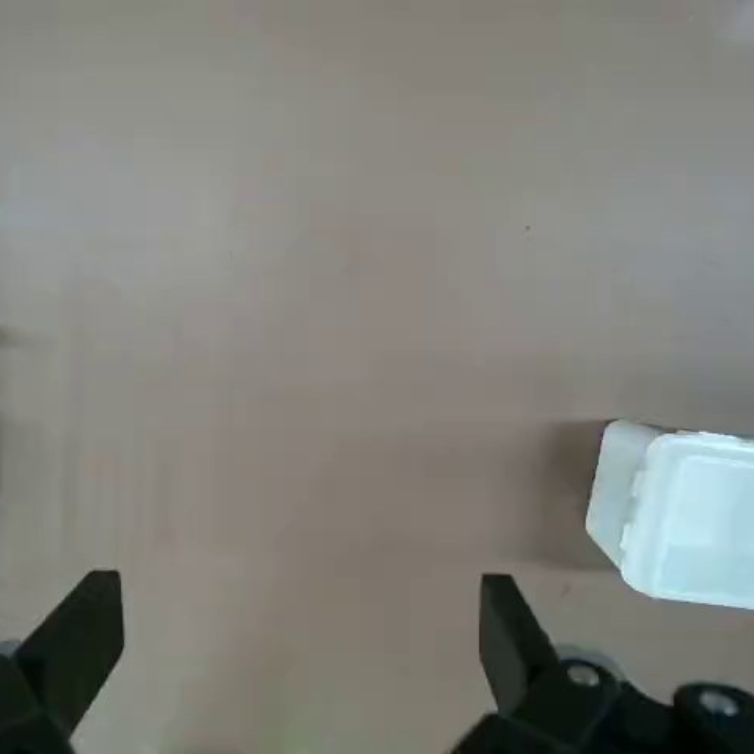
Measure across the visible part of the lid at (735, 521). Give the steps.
Actual size: about 14.7 cm
Opposite edges: (726, 603), (745, 440)
Size in pixels = sqrt((745 - 726)^2 + (603 - 440)^2) = 164 px
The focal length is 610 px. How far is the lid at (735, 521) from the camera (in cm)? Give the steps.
Distance from the camera = focal length * actual size / size in pixels = 610 * 14.7 / 164 = 54.7 cm
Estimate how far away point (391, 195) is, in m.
0.61
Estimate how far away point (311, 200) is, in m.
0.61
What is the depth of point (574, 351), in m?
0.64
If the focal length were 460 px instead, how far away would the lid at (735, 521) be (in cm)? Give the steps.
Distance from the camera = focal length * actual size / size in pixels = 460 * 14.7 / 164 = 41.2 cm
